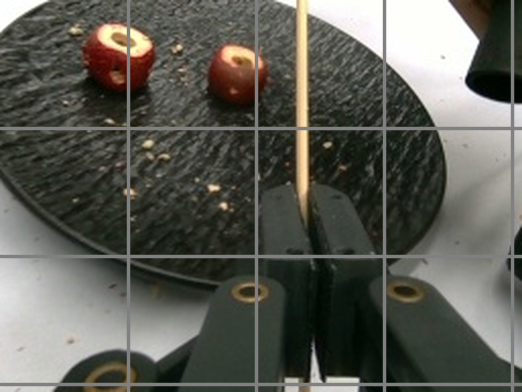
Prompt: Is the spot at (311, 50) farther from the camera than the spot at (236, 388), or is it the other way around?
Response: the spot at (311, 50)

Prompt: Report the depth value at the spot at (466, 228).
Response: 21.5 centimetres

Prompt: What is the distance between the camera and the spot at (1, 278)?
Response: 14.2 centimetres

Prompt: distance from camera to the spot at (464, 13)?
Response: 15.8 centimetres

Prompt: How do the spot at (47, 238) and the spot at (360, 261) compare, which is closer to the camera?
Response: the spot at (360, 261)

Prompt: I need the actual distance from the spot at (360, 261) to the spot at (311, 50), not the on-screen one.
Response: 20.9 centimetres

